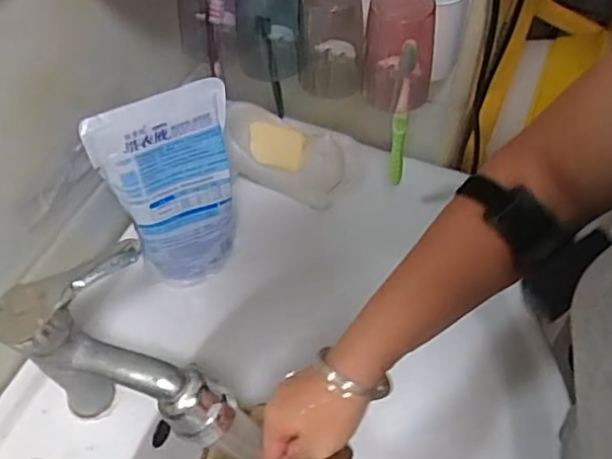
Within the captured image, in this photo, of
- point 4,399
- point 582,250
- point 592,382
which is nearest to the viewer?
point 592,382

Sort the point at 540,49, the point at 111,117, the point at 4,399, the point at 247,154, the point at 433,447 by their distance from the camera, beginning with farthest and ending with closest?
the point at 540,49, the point at 247,154, the point at 433,447, the point at 4,399, the point at 111,117

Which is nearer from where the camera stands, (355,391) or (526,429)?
(355,391)

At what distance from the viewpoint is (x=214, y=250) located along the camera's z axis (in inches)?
24.57

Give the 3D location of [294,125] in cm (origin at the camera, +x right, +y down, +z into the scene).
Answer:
(-1.5, -13.0, 76.5)

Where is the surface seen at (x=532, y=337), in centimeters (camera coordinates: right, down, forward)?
(21.8, 10.4, 59.0)

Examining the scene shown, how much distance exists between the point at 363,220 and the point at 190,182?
22.1 centimetres

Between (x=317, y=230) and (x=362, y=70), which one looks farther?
(x=317, y=230)

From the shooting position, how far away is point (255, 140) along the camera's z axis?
28.54 inches

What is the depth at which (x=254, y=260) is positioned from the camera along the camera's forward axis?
0.675 m

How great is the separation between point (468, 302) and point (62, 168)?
1.225ft

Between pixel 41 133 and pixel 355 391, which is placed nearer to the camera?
pixel 355 391

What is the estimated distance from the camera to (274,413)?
1.528ft

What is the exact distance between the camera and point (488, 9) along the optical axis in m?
0.581

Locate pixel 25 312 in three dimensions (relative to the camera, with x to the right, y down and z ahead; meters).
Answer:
(-0.200, 0.059, 0.440)

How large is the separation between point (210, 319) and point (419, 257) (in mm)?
275

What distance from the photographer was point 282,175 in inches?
27.85

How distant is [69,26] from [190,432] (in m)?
0.352

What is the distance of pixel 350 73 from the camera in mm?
636

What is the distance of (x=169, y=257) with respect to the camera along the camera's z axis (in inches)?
24.05

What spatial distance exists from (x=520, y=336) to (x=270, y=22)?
388 mm

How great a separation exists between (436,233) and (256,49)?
27.7 centimetres

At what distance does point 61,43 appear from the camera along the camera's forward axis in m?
0.518
